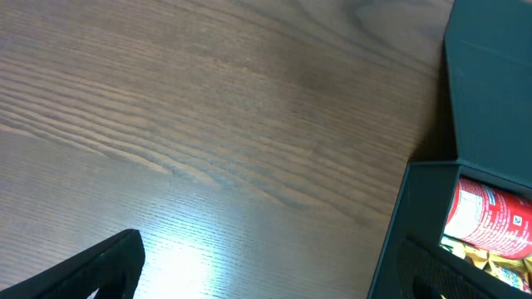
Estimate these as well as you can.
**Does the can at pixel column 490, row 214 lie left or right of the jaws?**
Right, judging by the image.

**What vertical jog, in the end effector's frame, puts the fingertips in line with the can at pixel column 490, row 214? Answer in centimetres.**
Go 9.7 cm down.

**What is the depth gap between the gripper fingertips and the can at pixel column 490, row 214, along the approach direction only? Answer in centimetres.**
13.3 cm more.

